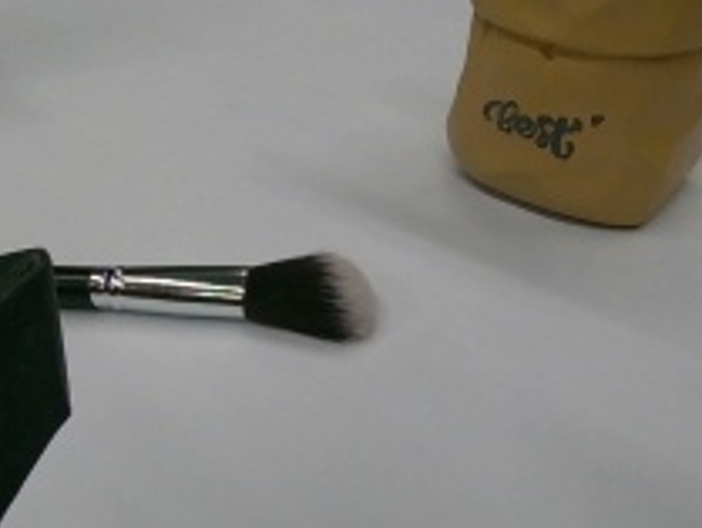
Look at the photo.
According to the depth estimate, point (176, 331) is twenty-one centimetres from the camera.
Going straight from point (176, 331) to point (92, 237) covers six centimetres.
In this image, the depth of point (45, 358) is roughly eight centimetres.
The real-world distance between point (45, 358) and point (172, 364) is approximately eleven centimetres.
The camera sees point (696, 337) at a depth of nineteen centimetres.
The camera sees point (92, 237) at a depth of twenty-five centimetres.
